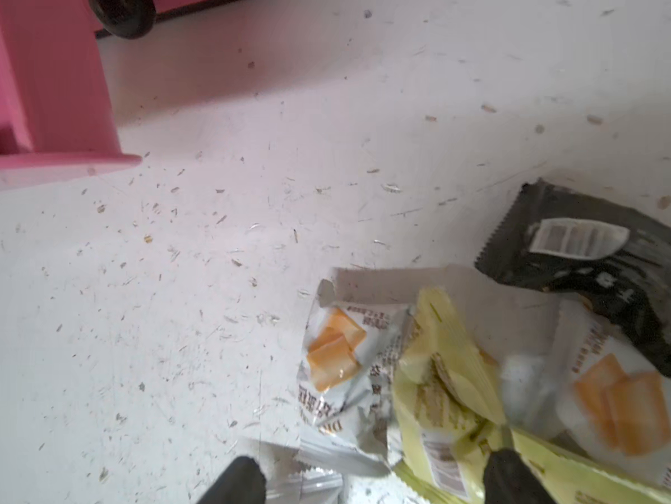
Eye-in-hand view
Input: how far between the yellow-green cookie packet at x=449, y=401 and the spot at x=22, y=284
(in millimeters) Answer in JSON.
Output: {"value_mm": 301}
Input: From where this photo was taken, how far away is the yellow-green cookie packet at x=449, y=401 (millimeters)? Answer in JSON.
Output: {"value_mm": 140}
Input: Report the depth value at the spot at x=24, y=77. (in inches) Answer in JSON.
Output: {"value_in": 4.2}
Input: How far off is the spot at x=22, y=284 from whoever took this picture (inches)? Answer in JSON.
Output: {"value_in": 11.2}
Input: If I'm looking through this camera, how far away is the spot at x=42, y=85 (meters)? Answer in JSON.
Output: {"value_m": 0.112}
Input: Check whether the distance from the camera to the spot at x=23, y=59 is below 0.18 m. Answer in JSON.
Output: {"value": true}
